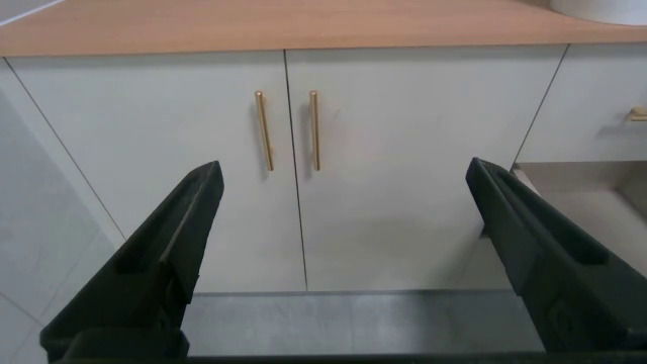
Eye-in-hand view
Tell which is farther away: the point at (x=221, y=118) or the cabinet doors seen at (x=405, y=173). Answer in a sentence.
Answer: Comparing the point at (x=221, y=118) with the cabinet doors seen at (x=405, y=173), the object at greater depth is the cabinet doors seen at (x=405, y=173).
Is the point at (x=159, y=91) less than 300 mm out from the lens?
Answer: no
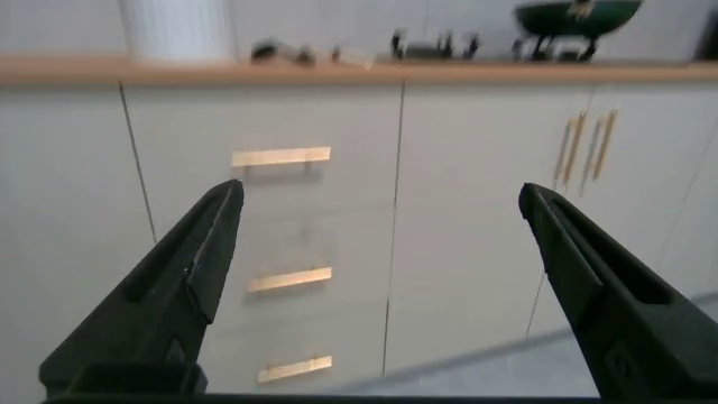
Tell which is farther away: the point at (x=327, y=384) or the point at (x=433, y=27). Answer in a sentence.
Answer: Comparing the point at (x=327, y=384) with the point at (x=433, y=27), the object at greater depth is the point at (x=433, y=27).
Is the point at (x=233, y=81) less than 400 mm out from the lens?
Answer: no
